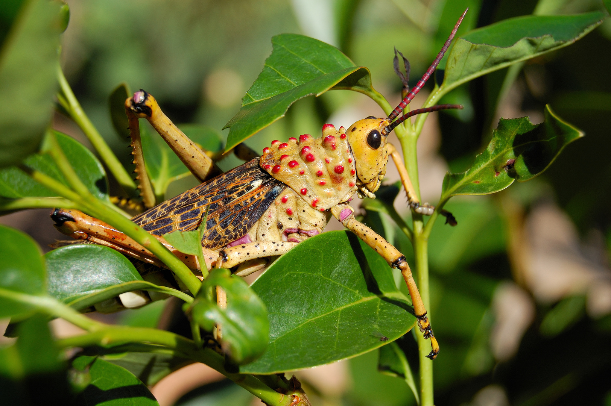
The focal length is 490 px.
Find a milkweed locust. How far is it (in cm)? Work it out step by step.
Pixel: (268, 194)
Endpoints: (51, 216), (409, 179)
Apparent span = √((409 − 51)² + (216 − 179)²) = 360 px
Actual span ≈ 9.0 cm
Depth = focal length × actual span ÷ apparent span = 490 × 9.0 ÷ 360 = 12.2 cm
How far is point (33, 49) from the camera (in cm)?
5.9
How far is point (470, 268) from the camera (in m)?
0.154
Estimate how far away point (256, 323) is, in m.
0.069
